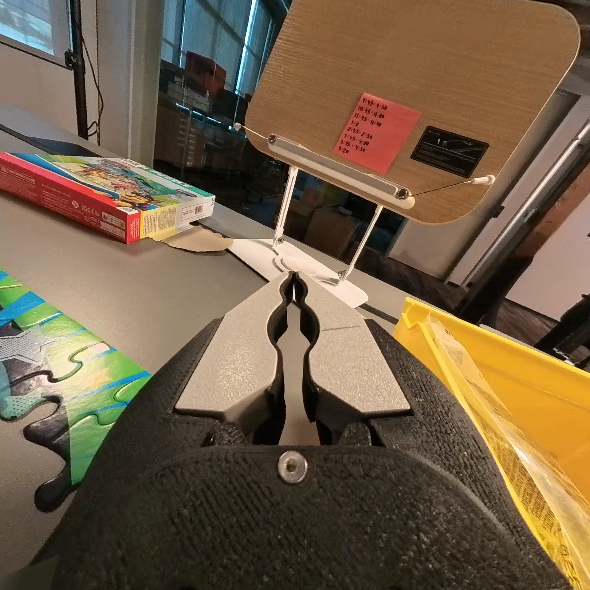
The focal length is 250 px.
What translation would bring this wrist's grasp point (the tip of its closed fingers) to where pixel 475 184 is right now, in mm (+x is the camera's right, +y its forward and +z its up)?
(202, 124, 110)

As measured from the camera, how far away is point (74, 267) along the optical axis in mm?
237

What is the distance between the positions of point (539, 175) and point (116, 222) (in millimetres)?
4397

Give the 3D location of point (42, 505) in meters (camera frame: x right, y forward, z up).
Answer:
(-0.109, 0.107, -0.092)

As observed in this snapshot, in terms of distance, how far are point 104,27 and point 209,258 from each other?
3.718m

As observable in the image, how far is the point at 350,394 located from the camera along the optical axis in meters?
0.068

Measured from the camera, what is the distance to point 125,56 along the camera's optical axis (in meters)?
2.472

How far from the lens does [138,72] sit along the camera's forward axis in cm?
261.8

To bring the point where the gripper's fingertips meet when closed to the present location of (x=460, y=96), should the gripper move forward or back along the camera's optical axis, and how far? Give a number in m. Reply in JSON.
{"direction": "forward", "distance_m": 0.126}

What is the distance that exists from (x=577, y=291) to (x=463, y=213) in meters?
5.098

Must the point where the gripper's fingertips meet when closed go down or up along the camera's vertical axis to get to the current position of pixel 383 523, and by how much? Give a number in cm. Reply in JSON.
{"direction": "down", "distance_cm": 5.3}

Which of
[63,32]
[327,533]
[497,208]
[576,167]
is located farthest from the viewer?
[497,208]

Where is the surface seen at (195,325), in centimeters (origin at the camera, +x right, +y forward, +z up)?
(-9.3, 23.0, -2.8)

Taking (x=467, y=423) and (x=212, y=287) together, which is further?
(x=212, y=287)

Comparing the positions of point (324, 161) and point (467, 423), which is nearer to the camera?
point (467, 423)

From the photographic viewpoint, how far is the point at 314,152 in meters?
0.316

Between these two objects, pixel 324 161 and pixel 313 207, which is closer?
pixel 324 161

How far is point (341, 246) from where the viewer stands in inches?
110.95

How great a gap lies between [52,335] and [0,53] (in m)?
3.467

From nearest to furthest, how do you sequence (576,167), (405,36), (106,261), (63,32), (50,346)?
1. (50,346)
2. (106,261)
3. (405,36)
4. (576,167)
5. (63,32)

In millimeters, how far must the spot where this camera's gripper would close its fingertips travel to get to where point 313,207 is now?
3042

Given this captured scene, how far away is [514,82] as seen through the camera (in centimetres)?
26.2

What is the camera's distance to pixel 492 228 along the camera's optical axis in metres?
3.326

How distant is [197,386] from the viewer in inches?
2.79

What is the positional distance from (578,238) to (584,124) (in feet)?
4.531

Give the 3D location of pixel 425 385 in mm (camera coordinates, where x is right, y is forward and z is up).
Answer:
(37, 71, -26)

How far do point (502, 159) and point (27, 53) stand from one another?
367.1cm
